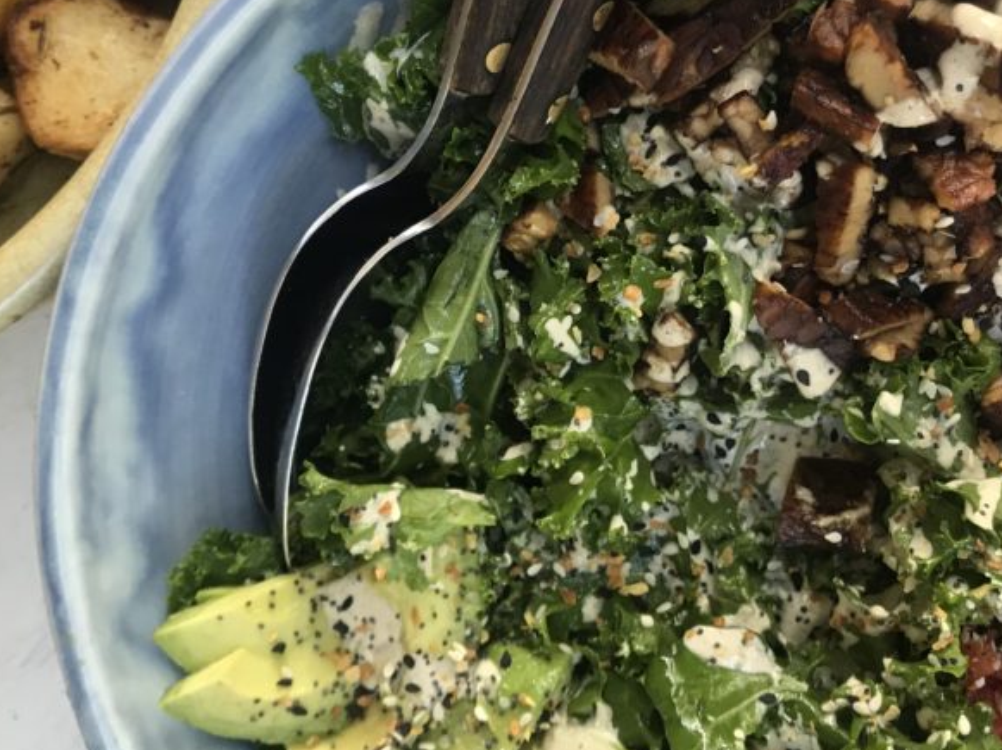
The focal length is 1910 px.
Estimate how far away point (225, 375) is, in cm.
40.3
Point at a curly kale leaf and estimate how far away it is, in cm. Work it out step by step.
Location: (221, 566)
Endpoints: (166, 588), (273, 543)
Span in the image = sqrt((273 - 166)**2 + (588 - 543)**2) = 116 px
Real span ~ 2.4 cm
Distance = focal length * real span / span in the image = 1910 * 2.4 / 116 = 39.5 cm
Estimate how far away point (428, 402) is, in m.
0.400
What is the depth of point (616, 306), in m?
0.391
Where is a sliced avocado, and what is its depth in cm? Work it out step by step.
Location: (263, 697)
Endpoints: (161, 702), (354, 692)
Span in the image = sqrt((354 - 161)**2 + (702 - 692)**2) = 193 px
Real span ~ 3.9 cm
Distance = focal length * real span / span in the image = 1910 * 3.9 / 193 = 38.6 cm
